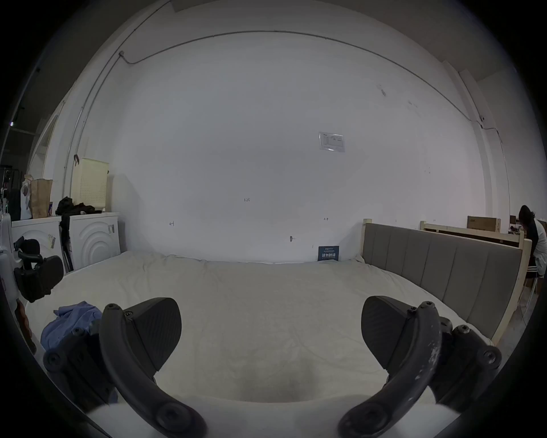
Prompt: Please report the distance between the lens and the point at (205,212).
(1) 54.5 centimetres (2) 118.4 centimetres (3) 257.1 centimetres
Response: (2) 118.4 centimetres

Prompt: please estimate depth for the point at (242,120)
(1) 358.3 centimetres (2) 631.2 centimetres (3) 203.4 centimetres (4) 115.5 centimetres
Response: (4) 115.5 centimetres

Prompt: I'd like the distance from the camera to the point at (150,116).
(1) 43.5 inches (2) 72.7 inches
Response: (1) 43.5 inches

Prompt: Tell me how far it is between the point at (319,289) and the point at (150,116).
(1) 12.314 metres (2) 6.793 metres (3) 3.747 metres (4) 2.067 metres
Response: (4) 2.067 metres

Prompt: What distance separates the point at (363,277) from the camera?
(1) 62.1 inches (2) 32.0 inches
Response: (2) 32.0 inches

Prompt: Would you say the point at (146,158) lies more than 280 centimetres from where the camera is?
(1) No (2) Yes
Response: (1) No

